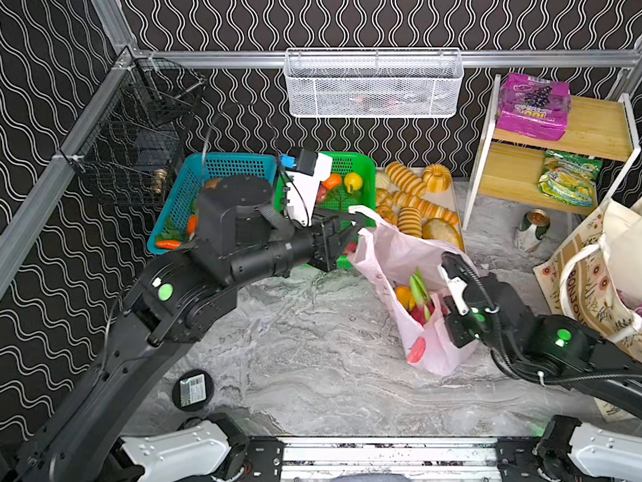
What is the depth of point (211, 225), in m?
0.382
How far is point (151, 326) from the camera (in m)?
0.375
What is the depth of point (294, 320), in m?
0.944
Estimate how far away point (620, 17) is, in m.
0.898
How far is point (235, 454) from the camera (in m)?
0.657
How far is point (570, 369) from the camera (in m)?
0.489
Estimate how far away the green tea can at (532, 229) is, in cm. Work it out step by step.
Edges: (522, 249), (542, 209)
True span ~ 11.5 cm
Span in pixels = sqrt((542 - 522)**2 + (249 - 209)**2) = 45 px
Focal length ~ 400 px
Distance from the camera = focal length * true span / span in pixels = 400 * 11.5 / 45 = 102.2 cm
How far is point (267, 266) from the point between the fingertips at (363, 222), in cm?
16.4
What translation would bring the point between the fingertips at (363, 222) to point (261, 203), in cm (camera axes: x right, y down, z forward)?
-9.9, -1.8, -17.6
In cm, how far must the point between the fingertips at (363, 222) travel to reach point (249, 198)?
20.7
